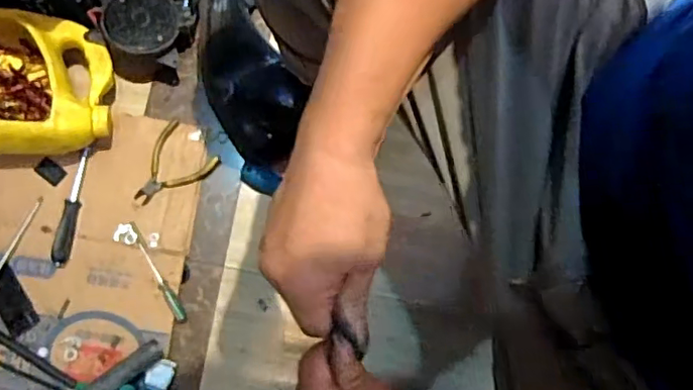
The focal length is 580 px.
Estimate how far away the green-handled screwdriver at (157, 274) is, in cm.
73.5
